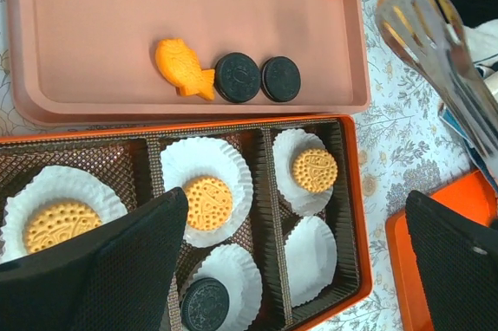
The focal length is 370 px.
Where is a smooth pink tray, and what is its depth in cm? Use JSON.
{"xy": [107, 23], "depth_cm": 28.8}
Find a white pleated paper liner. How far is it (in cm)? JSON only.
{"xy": [311, 257], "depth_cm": 41.7}
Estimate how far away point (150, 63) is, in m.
0.308
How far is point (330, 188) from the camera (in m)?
0.421
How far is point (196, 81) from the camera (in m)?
0.315
